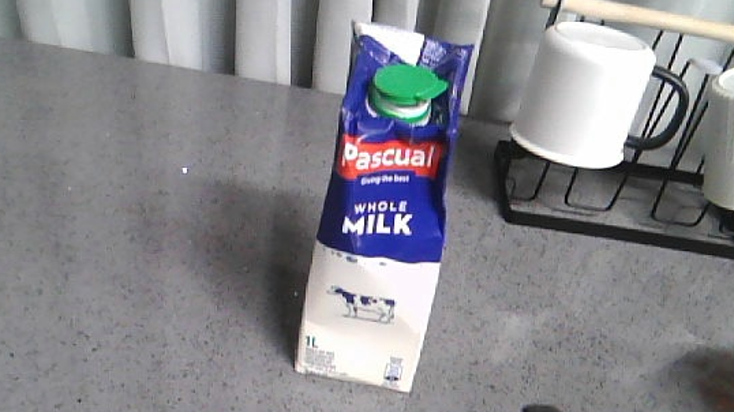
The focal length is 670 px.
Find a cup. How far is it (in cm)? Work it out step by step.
Pixel: (594, 70)
Endpoints: (530, 76), (678, 128)
Size in pixels = sqrt((678 - 530)^2 + (128 - 76)^2) = 157 px
Real size ≈ 12.5 cm
Distance from the camera = focal length * real size / size in pixels = 670 * 12.5 / 157 = 53.3 cm
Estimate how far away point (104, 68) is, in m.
0.679
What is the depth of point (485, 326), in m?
0.486
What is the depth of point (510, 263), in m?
0.551
